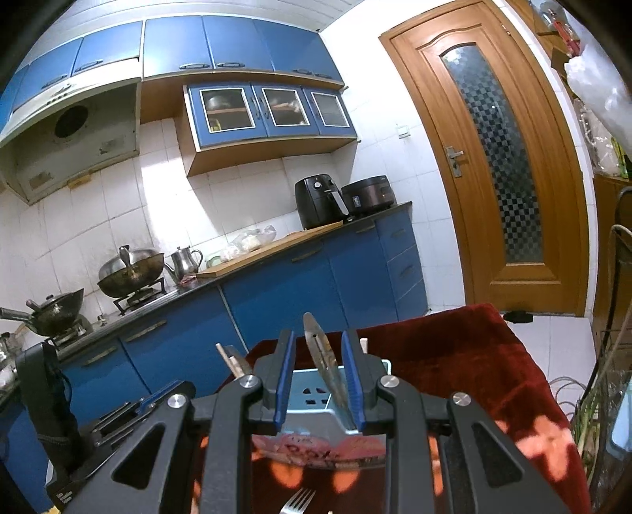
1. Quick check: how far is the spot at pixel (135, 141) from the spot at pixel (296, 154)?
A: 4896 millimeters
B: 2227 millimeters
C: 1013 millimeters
C
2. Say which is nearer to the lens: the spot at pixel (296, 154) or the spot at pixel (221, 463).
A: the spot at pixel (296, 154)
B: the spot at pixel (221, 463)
B
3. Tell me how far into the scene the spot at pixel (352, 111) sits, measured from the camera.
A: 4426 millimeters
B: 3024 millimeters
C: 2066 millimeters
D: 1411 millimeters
D
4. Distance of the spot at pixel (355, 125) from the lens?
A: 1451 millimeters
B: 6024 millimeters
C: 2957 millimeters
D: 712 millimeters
A
